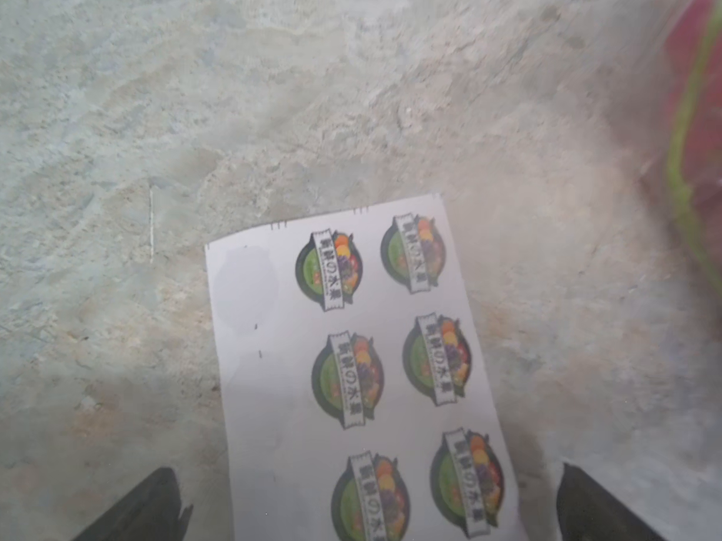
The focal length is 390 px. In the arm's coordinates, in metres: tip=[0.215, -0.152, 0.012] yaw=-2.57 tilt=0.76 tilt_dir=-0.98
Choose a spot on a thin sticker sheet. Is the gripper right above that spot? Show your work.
Thin sticker sheet: at (377, 496)
Where the gripper would land: (371, 472)
Error right in the picture ≈ 0.001 m
Error up in the picture ≈ -0.006 m
Picture right, in the arm's axes = (cos(yaw), sin(yaw)) = (cos(-2.57), sin(-2.57)) = (-0.841, -0.541)
Picture up, in the arm's axes = (-sin(yaw), cos(yaw)) = (0.541, -0.841)
Move = error right × picture right + error up × picture up = 0.001 × (-0.841, -0.541) + (-0.006) × (0.541, -0.841) = (-0.004, 0.005) m
Target = tip + move = (0.215, -0.152) + (-0.004, 0.005) = (0.211, -0.147) m
Length of the move = √((-0.004)² + 0.005²) = 0.006 m
Lined up (within 0.02 m)? 0.006 < 0.02, so yes
